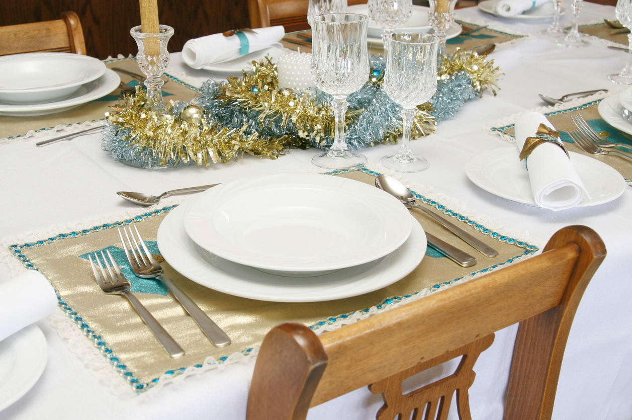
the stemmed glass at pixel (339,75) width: 3 inches.
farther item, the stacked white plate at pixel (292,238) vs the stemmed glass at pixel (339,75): The stemmed glass.
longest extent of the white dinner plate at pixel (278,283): 9 inches.
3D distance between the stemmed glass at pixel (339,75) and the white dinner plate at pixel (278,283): 14 inches.
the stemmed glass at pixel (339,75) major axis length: 7 inches.
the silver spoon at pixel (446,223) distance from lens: 37 inches.
